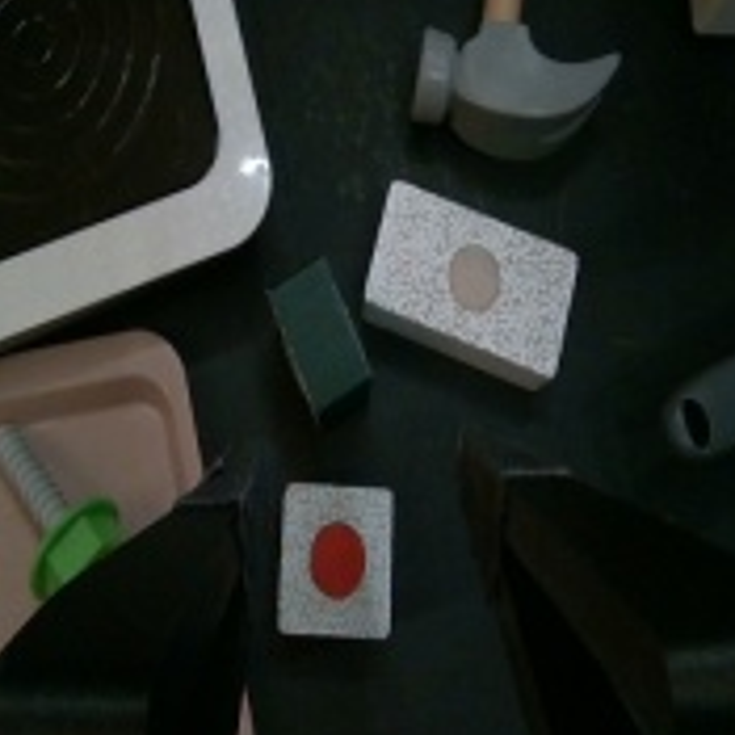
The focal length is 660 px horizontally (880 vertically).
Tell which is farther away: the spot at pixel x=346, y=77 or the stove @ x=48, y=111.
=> That would be the spot at pixel x=346, y=77.
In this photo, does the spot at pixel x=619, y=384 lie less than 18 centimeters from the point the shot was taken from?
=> no
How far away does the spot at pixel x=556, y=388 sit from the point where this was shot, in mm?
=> About 232 millimeters.
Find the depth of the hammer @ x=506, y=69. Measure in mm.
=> 229 millimeters or so.
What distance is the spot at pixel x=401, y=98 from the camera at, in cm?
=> Maybe 24.9 centimeters.
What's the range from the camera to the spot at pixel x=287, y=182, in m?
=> The camera is 0.240 meters from the spot at pixel x=287, y=182.
